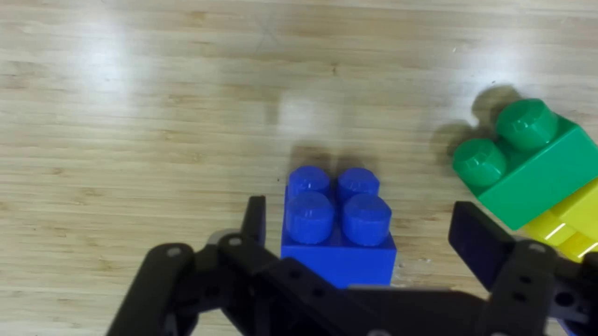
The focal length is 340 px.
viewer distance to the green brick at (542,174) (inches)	7.7
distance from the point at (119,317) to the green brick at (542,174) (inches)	8.5
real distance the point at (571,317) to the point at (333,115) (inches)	5.8
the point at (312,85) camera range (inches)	8.1
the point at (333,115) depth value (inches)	8.4
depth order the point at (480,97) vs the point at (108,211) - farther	point at (108,211)
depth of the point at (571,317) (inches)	4.5
